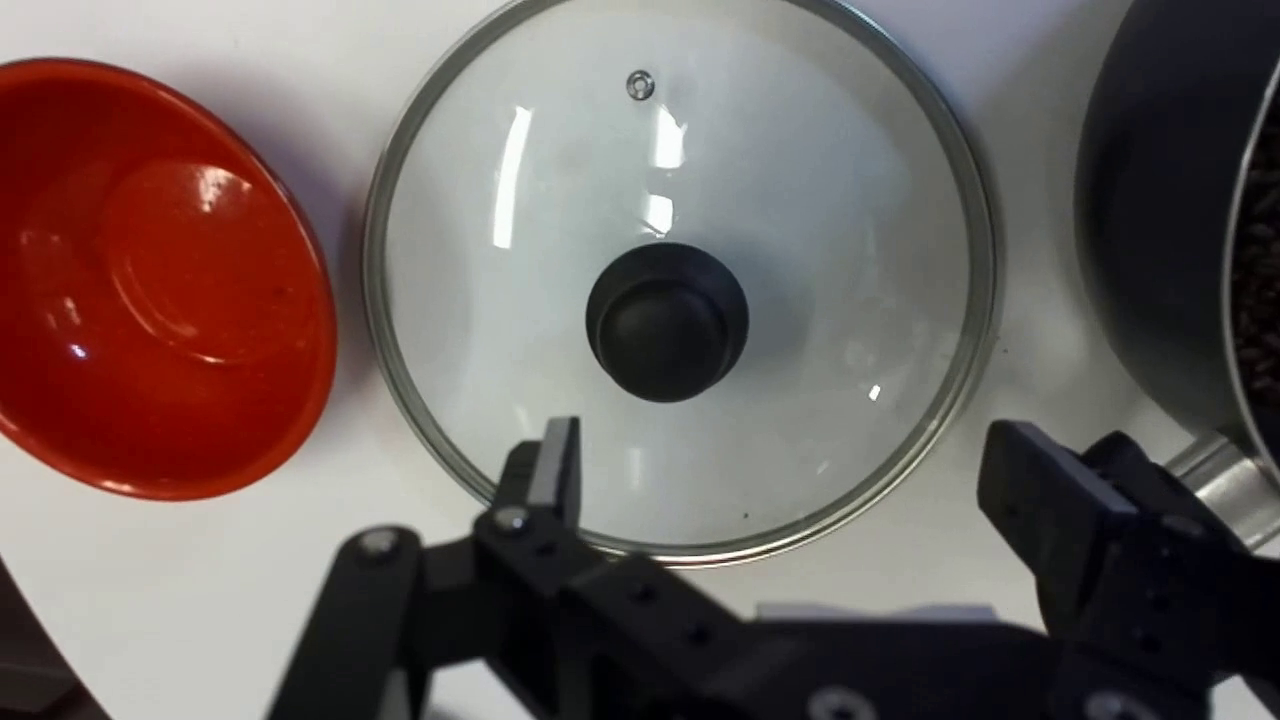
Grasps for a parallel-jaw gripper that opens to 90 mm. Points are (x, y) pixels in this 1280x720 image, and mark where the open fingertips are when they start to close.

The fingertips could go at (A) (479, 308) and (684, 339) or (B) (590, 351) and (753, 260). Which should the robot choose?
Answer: B

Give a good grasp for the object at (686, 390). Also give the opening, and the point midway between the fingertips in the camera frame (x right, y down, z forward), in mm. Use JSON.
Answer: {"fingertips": [[561, 291], [777, 322]], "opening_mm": 82, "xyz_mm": [11, -20, 278]}

